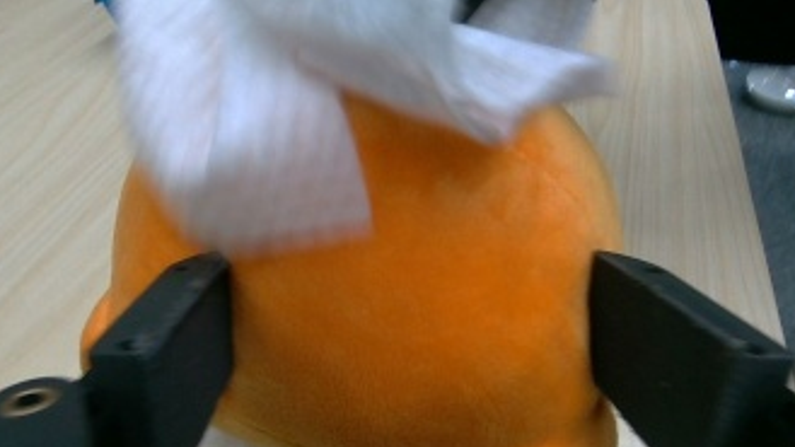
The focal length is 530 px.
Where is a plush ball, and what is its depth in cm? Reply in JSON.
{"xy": [409, 380], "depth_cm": 8.3}
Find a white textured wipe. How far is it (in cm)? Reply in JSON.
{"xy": [296, 54], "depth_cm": 8.0}
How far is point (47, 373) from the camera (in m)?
0.19
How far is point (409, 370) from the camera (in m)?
0.08
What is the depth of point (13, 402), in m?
0.06
